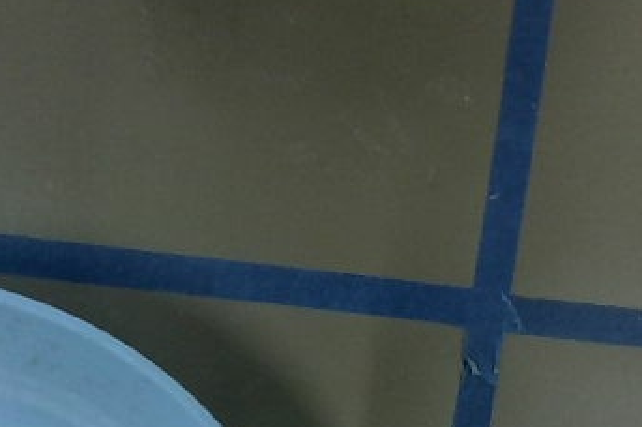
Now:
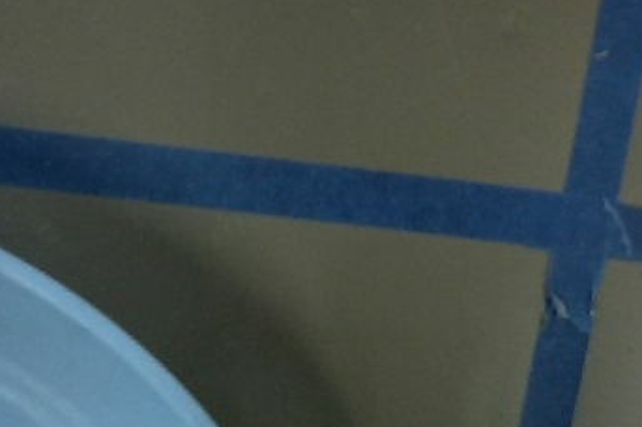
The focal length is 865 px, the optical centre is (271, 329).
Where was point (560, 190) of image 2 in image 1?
[470, 286]
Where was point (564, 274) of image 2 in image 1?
[475, 344]
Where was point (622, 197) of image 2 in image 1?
[513, 291]
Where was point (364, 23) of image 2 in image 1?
[333, 176]
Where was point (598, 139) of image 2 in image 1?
[494, 252]
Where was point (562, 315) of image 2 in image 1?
[475, 372]
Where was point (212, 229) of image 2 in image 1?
[231, 313]
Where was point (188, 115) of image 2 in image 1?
[215, 236]
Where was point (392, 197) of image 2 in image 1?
[354, 291]
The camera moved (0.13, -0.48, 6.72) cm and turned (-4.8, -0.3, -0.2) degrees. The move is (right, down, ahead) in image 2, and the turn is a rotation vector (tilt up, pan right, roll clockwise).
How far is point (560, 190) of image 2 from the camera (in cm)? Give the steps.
Match in image 1: (470, 286)
Lens distortion: small
Without the rotation = (470, 286) rotated by (4.8, 0.3, 0.2) degrees = (477, 213)
Shift in x = 477 - 560 = -83 px
Pixels from centre = 477 - 271 = 206 px
Depth = (focal length * move right - pixels from centre * move ahead) / shift = (865 * 0.13 - 206 * 6.72) / (-83) = (112.45 - 1384.32) / (-83) = -1271.87 / (-83) = 15.3 cm
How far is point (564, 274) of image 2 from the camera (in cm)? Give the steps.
Match in image 1: (475, 344)
Lens distortion: small
Without the rotation = (475, 344) rotated by (4.8, 0.3, 0.2) degrees = (480, 272)
Shift in x = 480 - 564 = -84 px
Pixels from centre = 480 - 271 = 209 px
Depth = (focal length * move right - pixels from centre * move ahead) / shift = (865 * 0.13 - 209 * 6.72) / (-84) = (112.45 - 1404.48) / (-84) = -1292.03 / (-84) = 15.4 cm
